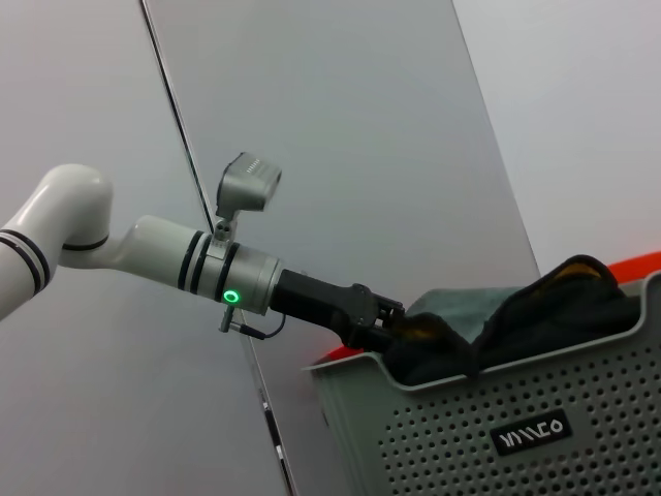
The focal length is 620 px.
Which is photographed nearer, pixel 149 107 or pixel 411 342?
pixel 411 342

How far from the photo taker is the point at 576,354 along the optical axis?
0.476 metres

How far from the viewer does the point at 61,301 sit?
69.2 centimetres

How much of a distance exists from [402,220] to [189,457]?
0.383m

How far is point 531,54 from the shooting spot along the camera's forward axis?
31.67 inches

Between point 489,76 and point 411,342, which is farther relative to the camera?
point 489,76

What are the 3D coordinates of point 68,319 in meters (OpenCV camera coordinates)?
(-0.294, 0.077, 0.691)

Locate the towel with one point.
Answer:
[465,306]

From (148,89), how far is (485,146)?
0.443 m

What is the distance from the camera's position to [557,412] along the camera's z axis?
0.484m

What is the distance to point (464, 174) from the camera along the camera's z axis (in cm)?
84.3

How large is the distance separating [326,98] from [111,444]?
18.95 inches

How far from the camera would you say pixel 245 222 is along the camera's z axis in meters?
0.756

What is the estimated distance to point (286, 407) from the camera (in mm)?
738

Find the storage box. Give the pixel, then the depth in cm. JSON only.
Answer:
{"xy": [454, 424], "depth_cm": 50.6}

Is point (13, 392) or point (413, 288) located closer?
point (13, 392)

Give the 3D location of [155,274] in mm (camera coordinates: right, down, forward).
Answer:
(-167, 22, 579)

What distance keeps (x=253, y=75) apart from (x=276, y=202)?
160mm

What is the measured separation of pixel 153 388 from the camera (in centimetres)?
70.4
